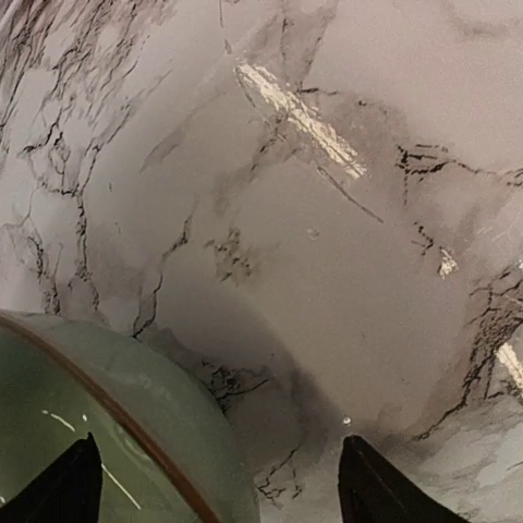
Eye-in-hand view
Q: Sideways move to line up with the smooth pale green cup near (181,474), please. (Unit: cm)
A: Left 0.6 cm.
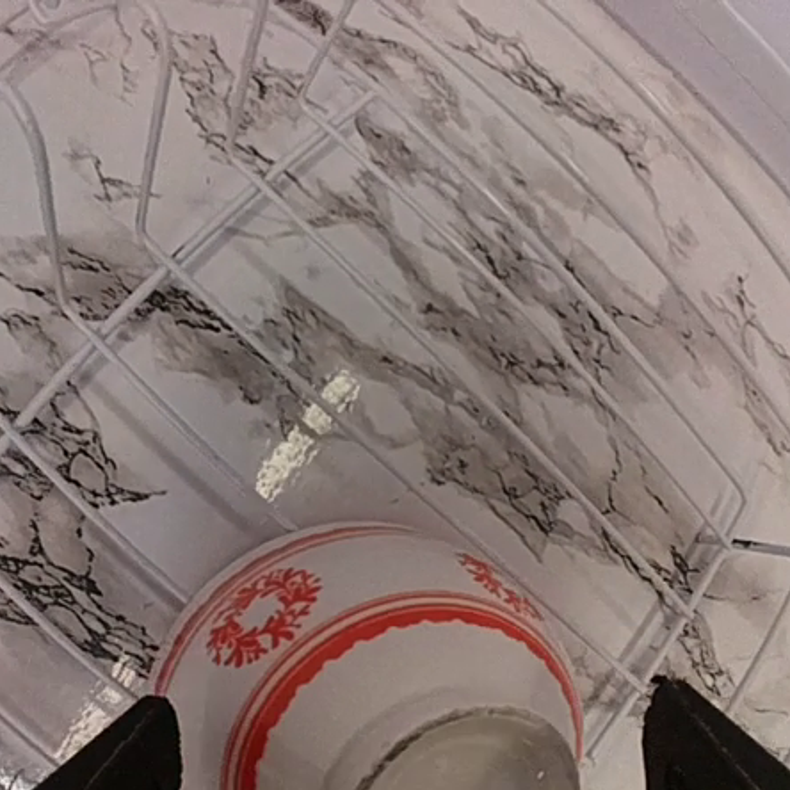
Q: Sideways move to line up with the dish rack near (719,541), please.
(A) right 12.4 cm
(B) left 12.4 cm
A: A
